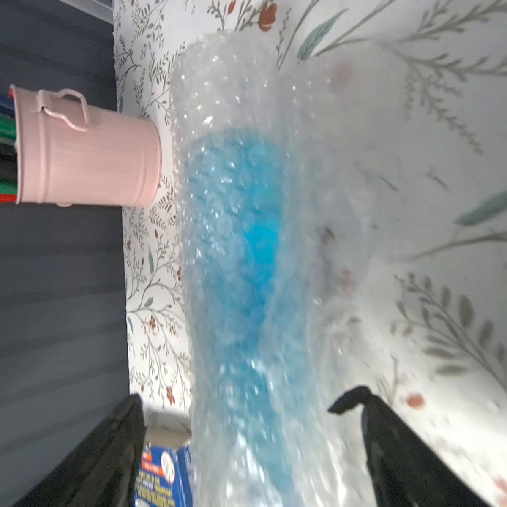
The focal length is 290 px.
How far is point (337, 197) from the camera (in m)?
0.143
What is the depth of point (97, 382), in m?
0.384
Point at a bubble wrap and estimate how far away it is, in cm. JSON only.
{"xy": [272, 449], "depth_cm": 11.6}
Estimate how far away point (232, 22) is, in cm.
19.7
